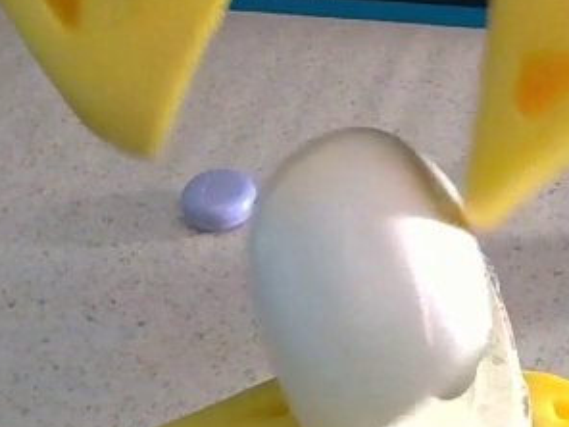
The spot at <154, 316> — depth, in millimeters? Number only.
459
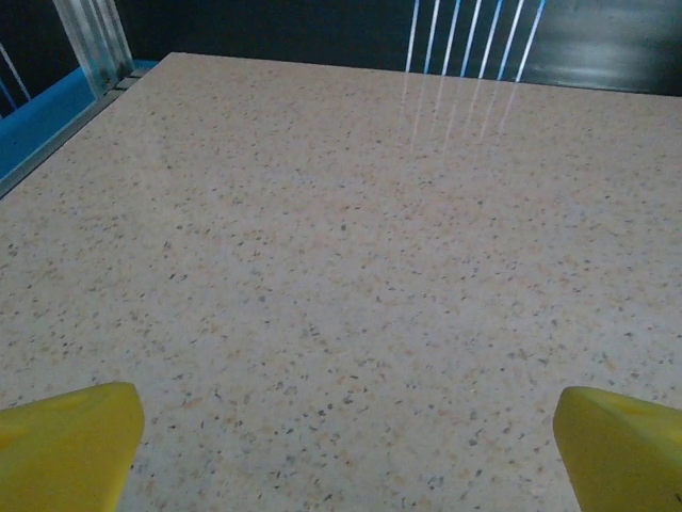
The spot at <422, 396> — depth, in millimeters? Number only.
181
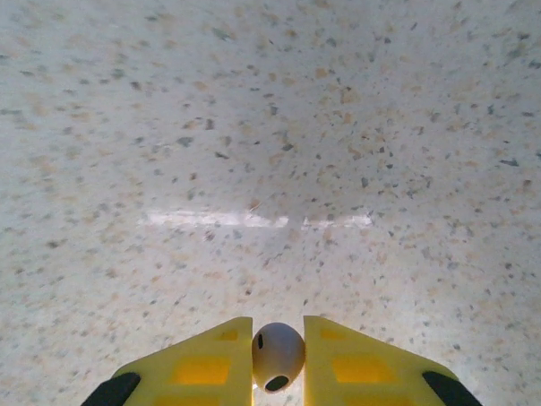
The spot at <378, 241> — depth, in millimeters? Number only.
118
